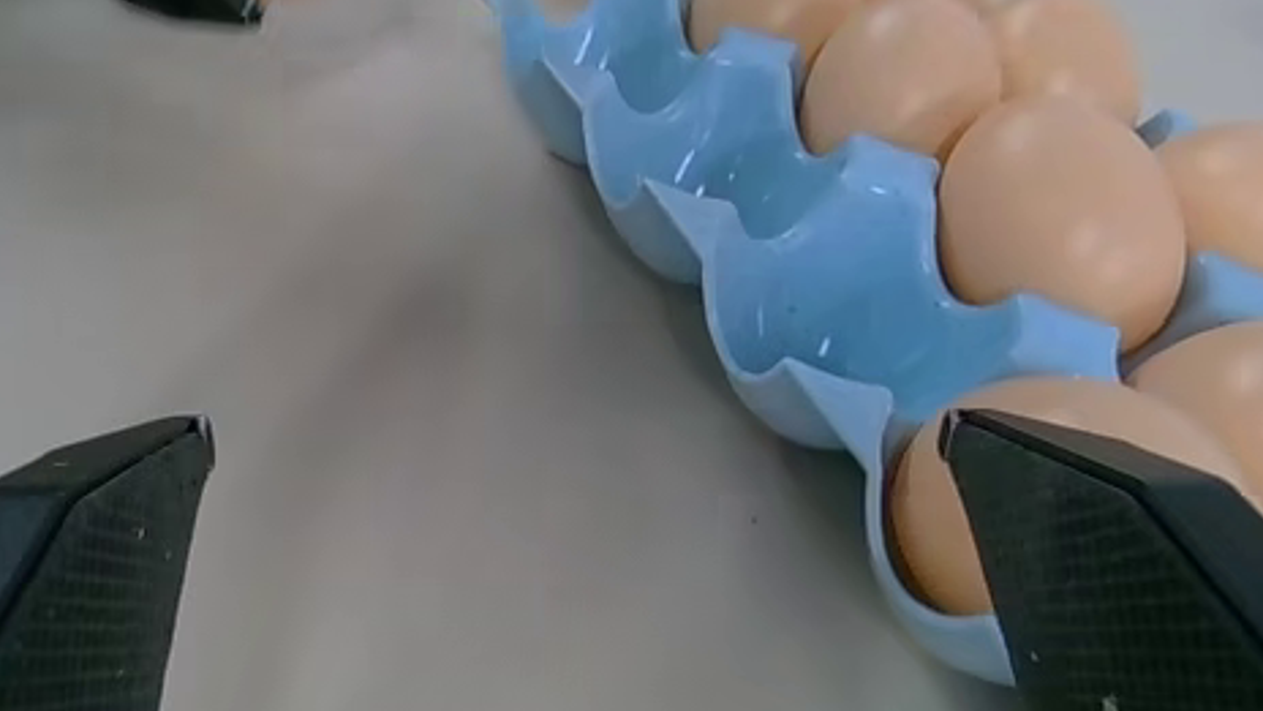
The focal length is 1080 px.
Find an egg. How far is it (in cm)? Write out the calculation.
Position in the image: (1054, 200)
Edge pixels: (941, 176), (1184, 249)
Size in the image = sqrt((1184 - 941)^2 + (249 - 176)^2) = 254 px
Physical size ≈ 4.4 cm
Depth = focal length * physical size / size in the image = 1080 * 4.4 / 254 = 18.7 cm
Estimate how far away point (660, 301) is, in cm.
22.6
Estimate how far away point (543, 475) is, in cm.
18.7
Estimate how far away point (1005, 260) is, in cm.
19.4
